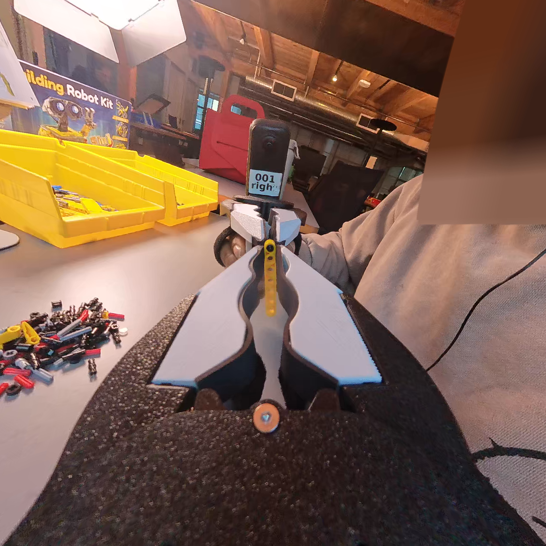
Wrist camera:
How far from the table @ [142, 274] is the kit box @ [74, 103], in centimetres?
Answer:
Roughly 48 centimetres in a straight line.
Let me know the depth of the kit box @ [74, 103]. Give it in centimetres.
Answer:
Roughly 51 centimetres.
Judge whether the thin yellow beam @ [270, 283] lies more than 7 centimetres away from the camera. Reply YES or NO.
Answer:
YES.
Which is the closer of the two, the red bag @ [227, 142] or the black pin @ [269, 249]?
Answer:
That would be the black pin.
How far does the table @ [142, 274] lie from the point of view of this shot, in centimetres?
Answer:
Looks like 35 centimetres.
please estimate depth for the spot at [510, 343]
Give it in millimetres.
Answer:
The spot at [510, 343] sits about 163 millimetres away.
